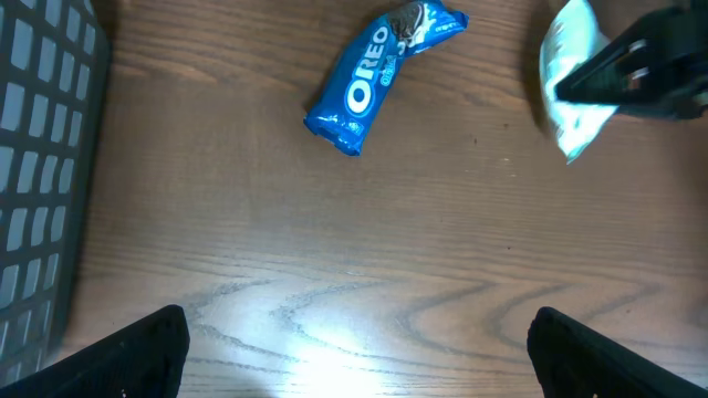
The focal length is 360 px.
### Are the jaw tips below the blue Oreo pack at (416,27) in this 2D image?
Yes.

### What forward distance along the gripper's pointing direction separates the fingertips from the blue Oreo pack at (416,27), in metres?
Around 0.281 m to go.

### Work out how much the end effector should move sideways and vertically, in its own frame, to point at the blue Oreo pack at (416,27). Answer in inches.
It's 2.1 in to the right and 2.8 in up in the gripper's frame.

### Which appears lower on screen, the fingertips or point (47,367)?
In the photo, point (47,367) appears lower than the fingertips.

